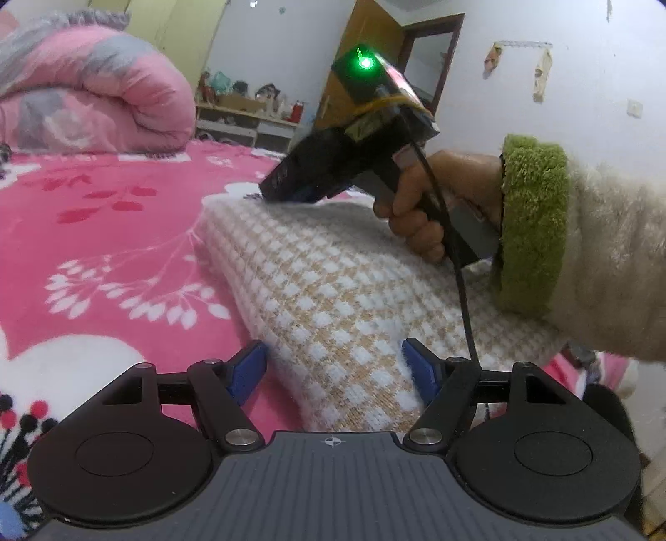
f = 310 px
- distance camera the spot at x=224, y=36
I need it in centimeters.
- Approx. 181.0 cm
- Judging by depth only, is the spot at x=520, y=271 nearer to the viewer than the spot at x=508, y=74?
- Yes
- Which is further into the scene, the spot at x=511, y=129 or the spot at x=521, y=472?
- The spot at x=511, y=129
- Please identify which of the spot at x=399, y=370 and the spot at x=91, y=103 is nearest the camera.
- The spot at x=399, y=370
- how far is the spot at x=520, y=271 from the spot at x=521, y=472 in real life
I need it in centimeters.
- Approx. 15.9 cm
